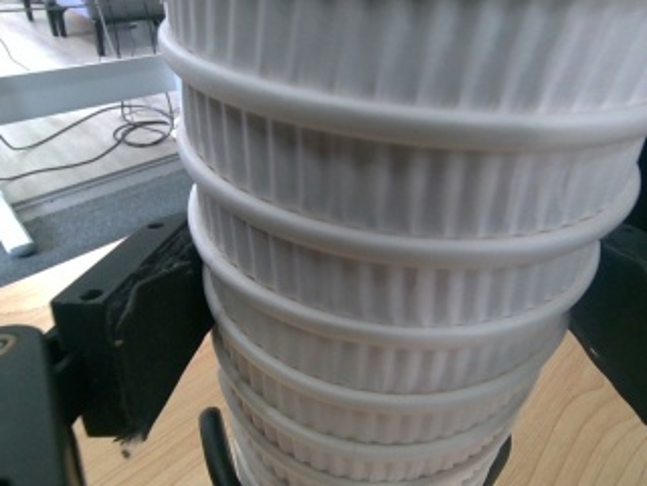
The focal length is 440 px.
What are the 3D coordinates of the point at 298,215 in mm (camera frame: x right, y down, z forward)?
(-3, -3, 50)

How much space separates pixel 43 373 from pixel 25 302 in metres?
0.343

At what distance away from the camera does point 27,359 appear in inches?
2.50

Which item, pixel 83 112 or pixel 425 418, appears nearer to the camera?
pixel 425 418

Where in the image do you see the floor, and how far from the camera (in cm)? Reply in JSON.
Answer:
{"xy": [81, 130], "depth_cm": 204.0}

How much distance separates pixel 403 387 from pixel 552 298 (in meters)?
0.024

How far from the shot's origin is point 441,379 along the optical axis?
0.194 feet

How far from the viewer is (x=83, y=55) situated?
8.462ft

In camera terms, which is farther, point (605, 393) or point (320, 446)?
point (605, 393)

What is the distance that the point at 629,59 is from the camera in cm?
3.8

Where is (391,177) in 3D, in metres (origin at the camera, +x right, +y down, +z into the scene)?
(0.007, -0.007, 0.044)

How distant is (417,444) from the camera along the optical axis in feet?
0.225

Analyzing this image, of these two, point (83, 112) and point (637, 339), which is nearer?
point (637, 339)

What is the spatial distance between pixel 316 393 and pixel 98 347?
0.112ft

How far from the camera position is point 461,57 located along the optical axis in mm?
37

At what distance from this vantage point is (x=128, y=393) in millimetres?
72

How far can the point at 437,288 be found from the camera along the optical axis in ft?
0.165

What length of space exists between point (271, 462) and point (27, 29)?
3.703 metres

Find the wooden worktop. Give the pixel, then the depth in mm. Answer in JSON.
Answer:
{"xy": [9, 304], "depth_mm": 345}
